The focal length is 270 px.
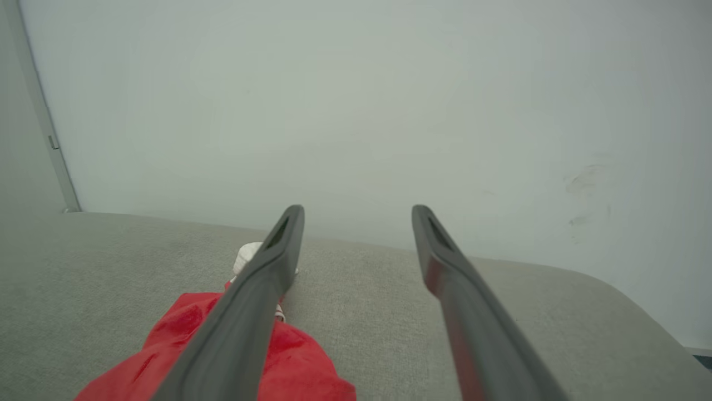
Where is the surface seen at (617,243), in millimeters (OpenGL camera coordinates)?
(591, -104, -583)

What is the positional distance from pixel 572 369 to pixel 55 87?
126.0cm

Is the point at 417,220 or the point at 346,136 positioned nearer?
the point at 417,220

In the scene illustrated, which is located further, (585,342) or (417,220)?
(585,342)

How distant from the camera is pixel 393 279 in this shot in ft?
1.242

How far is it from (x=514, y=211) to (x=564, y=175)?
12.1cm

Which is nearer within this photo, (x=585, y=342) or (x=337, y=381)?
(x=337, y=381)

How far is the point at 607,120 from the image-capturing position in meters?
0.510

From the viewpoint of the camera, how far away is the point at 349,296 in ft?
1.113

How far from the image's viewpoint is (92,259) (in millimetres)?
384

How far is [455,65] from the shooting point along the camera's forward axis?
0.530 metres

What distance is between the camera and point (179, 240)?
1.488 ft

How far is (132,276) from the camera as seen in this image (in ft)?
1.155

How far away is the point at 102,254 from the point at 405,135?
0.578 meters

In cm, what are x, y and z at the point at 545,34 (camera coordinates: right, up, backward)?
(35.5, 30.1, -48.6)

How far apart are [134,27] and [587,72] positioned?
0.993 metres

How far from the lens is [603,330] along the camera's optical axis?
31.2cm

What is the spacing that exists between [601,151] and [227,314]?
716 millimetres

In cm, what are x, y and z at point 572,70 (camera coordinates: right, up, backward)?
(41.2, 24.0, -49.6)

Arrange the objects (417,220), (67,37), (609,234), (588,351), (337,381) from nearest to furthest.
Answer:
1. (417,220)
2. (337,381)
3. (588,351)
4. (609,234)
5. (67,37)

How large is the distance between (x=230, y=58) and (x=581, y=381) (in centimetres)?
78.8

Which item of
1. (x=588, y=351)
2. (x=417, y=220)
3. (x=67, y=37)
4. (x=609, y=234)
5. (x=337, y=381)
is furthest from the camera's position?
(x=67, y=37)

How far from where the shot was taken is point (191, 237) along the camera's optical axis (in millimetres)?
469
